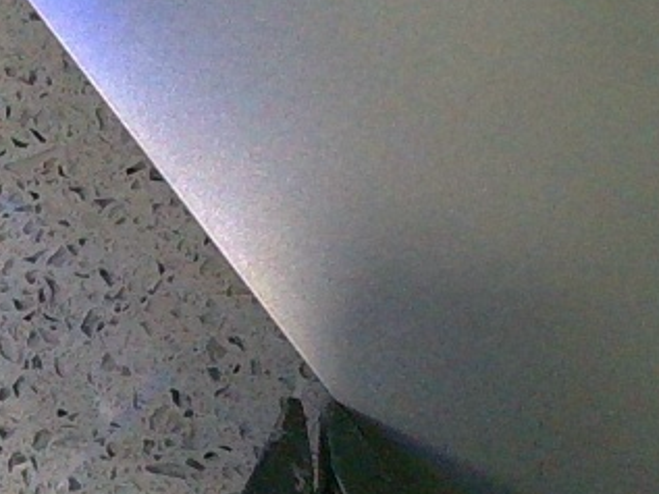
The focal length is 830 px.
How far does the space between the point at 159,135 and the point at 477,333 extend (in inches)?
2.03

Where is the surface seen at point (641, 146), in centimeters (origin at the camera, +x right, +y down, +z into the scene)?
(3.7, -1.2, 10.4)

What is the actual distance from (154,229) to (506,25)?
56mm

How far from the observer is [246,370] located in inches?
4.65

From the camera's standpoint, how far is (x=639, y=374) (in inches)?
4.02

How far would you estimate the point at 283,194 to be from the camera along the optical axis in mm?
112

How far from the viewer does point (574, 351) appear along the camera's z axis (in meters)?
0.103

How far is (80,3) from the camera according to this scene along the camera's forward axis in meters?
0.120

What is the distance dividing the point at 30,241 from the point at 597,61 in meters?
0.082

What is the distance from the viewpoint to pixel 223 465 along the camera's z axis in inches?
4.65

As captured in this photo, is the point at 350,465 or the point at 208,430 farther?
the point at 208,430

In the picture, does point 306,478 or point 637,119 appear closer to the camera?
point 306,478

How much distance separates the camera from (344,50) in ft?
0.352

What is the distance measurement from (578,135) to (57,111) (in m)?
0.074

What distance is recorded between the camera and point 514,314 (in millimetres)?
103

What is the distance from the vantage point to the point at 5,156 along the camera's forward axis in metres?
0.122

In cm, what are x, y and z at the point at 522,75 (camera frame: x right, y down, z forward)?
(2.3, -2.1, 10.4)

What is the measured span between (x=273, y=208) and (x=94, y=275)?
30 millimetres

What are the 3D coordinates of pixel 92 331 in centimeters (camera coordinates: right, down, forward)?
(-3.5, 1.3, 12.0)

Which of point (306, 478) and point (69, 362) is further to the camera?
point (69, 362)

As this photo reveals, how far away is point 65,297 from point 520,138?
0.068 meters
